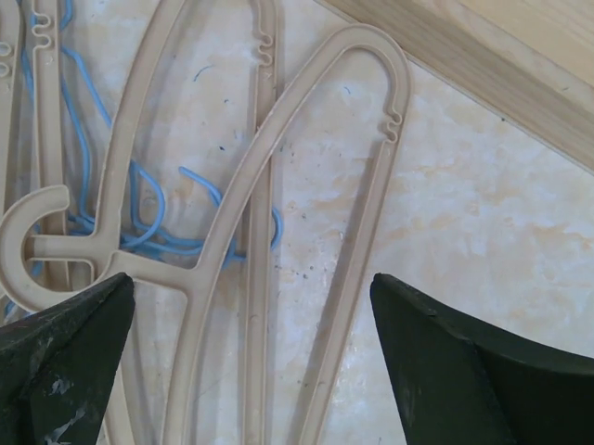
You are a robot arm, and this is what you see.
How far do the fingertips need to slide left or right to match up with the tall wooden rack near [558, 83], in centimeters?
Probably 19.4 cm right.
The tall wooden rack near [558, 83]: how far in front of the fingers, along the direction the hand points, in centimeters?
About 15.4 cm.
